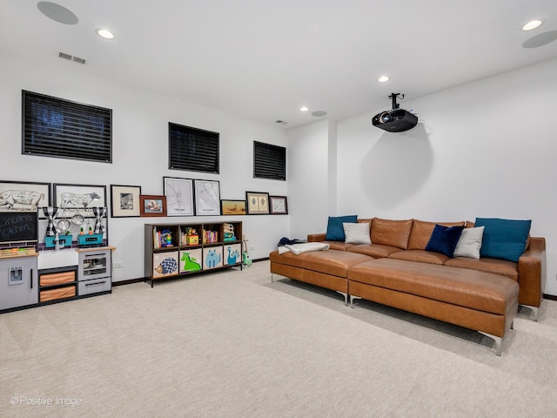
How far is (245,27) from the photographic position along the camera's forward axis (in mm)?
2854

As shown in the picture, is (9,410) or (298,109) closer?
(9,410)

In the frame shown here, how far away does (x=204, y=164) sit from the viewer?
5.12 m

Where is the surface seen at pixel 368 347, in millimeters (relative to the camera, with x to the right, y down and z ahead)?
(751, 1150, 2303)

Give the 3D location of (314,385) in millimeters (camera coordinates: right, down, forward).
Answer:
(236, 1151, 1804)

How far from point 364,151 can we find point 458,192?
1.81 metres

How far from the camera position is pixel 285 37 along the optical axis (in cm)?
302

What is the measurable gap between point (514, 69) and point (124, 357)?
5.52 metres

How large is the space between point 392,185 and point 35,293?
210 inches

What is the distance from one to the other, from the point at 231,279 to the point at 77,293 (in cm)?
202

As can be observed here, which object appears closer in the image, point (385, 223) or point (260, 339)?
point (260, 339)

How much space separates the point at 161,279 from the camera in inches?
173

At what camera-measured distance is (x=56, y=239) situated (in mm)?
3506

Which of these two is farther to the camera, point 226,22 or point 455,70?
point 455,70

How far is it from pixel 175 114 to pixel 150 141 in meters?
0.68

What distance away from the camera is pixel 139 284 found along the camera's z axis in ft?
13.8

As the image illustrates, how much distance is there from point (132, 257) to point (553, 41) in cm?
602

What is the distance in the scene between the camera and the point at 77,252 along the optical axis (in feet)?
11.3

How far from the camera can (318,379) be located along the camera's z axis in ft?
6.12

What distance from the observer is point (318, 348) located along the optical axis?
2.27 m

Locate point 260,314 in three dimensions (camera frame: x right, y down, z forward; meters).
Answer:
(-0.19, 1.14, 2.98)

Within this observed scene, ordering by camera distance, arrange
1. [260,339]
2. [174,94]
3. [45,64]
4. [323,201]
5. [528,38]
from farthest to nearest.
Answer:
[323,201] → [174,94] → [45,64] → [528,38] → [260,339]

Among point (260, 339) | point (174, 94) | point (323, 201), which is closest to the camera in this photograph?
point (260, 339)
